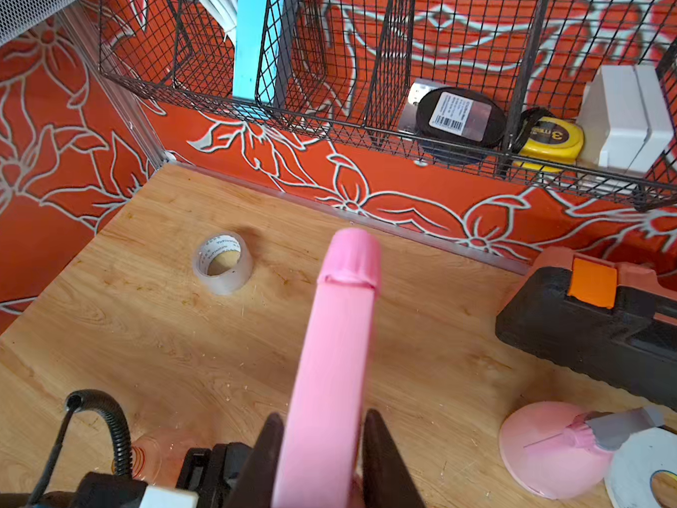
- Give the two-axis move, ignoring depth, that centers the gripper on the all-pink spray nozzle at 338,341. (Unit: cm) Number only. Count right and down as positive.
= (0.2, -3.6)
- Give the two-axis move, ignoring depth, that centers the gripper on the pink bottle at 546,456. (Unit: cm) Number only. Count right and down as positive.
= (19.5, 20.6)
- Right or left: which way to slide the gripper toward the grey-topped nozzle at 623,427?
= right
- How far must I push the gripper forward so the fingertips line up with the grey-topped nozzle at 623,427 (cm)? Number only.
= 10.4
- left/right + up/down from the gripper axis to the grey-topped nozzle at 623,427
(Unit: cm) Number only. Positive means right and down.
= (22.1, 14.0)
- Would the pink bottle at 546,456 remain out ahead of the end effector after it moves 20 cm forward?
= No.
